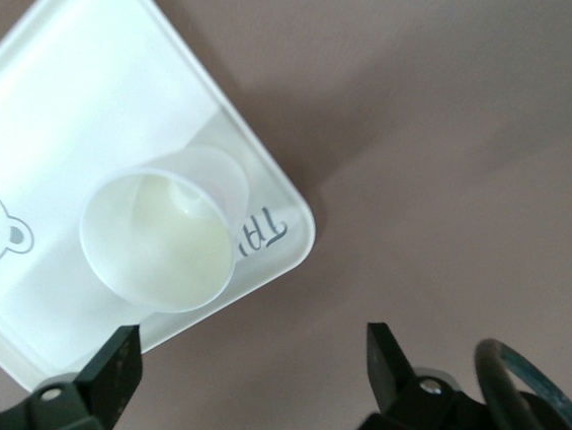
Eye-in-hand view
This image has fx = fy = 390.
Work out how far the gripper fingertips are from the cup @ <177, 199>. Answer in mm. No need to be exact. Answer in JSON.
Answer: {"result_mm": 126}
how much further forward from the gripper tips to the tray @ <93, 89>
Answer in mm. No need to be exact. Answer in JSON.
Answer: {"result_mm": 95}
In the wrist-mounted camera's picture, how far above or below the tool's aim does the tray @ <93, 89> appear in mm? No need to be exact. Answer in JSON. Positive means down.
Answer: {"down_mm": -111}
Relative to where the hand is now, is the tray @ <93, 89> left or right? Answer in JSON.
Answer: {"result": "left"}
